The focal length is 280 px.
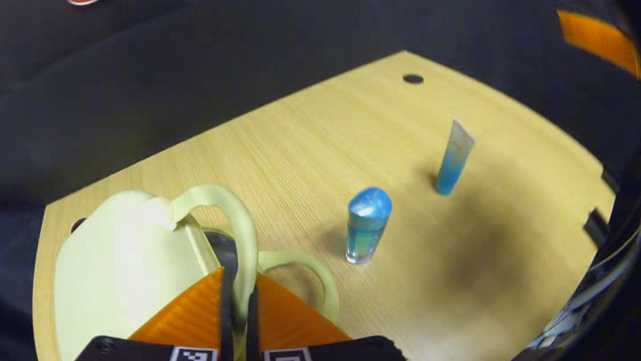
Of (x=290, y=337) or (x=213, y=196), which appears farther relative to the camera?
(x=213, y=196)

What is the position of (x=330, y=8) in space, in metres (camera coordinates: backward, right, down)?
(-0.450, 0.047, -0.373)

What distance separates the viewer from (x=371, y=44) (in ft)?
1.799

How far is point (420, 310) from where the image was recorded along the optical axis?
25.6cm

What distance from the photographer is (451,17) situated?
1.736 feet

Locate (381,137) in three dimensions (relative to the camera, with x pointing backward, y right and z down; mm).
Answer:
(-454, 104, -77)

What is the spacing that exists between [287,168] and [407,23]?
46.7cm

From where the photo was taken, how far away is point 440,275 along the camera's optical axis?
0.915 feet

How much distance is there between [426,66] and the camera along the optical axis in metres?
0.632

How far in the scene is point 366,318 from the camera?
25.7cm

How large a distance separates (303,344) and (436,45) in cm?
74.1

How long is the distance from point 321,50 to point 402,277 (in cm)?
49.0

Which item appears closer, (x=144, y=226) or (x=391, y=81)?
(x=144, y=226)

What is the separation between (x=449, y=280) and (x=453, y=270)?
14 mm

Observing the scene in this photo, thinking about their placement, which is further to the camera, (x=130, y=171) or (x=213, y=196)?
(x=130, y=171)

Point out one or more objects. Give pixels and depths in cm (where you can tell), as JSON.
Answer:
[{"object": "blue bottle", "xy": [368, 225]}, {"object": "tube", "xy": [454, 158], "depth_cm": 30.7}, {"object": "cream suitcase", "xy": [118, 270], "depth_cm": 10.9}, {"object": "table", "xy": [490, 270]}]

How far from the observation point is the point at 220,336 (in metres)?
0.078

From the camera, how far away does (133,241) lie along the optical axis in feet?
0.402
